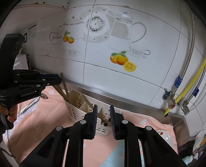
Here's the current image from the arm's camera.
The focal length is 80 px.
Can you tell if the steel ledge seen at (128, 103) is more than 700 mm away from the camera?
Nope

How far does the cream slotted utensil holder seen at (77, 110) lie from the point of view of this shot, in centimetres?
23 cm

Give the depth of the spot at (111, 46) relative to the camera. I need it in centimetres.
25 cm

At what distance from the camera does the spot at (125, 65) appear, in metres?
0.27 m

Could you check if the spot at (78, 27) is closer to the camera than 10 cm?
Nope

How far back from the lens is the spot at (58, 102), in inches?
15 in

